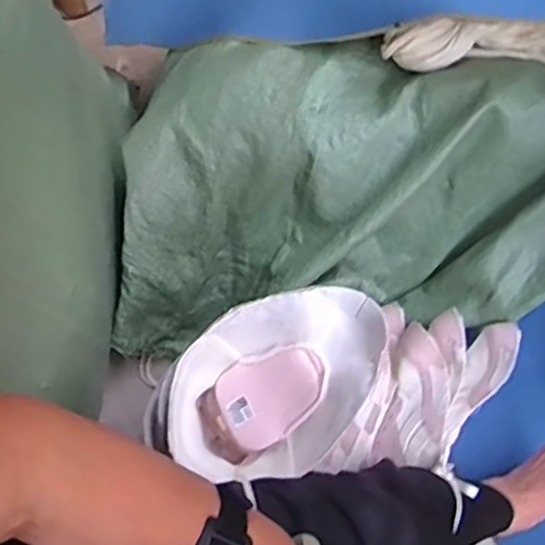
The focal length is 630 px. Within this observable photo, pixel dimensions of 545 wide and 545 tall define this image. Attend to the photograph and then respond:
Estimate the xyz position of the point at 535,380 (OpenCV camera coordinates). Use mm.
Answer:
(384, 157, 914)

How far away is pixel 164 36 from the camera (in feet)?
2.859

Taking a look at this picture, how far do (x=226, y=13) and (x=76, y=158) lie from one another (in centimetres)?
31.4

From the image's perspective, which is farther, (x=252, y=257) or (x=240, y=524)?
(x=252, y=257)

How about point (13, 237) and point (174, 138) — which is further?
point (174, 138)

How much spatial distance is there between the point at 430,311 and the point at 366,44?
0.355 meters

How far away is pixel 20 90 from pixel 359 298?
14.43 inches

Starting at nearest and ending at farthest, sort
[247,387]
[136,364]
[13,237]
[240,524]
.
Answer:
[240,524], [13,237], [247,387], [136,364]

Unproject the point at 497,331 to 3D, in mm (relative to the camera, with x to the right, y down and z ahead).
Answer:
(282, 74, 786)

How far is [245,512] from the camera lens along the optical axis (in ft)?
1.295

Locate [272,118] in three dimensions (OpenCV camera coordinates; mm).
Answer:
(1, -183, 746)

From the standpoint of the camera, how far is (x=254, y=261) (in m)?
0.844

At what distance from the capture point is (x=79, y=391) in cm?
68.4

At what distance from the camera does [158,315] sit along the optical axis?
848 millimetres

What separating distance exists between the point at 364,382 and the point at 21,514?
1.036 ft

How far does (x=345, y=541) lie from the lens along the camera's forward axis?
1.557 feet

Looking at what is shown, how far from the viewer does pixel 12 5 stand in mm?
583

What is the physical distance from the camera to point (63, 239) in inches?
24.45

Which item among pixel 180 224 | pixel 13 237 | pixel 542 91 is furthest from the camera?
pixel 180 224

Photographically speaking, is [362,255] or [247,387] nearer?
[247,387]

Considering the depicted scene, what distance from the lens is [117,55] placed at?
1.101 metres

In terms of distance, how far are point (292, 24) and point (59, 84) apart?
30.7 centimetres

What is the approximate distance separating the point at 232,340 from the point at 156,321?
26.5 centimetres
